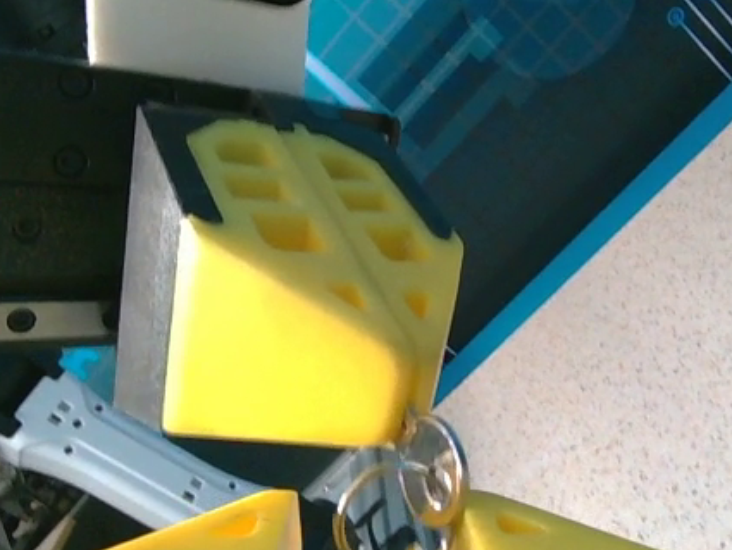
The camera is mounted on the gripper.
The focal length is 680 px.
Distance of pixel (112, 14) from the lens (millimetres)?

131

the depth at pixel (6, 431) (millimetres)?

437

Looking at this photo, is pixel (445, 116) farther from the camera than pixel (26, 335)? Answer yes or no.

Yes

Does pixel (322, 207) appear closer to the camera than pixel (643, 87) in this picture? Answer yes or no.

Yes

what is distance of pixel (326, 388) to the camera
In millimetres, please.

93

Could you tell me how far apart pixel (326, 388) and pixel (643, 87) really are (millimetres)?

735

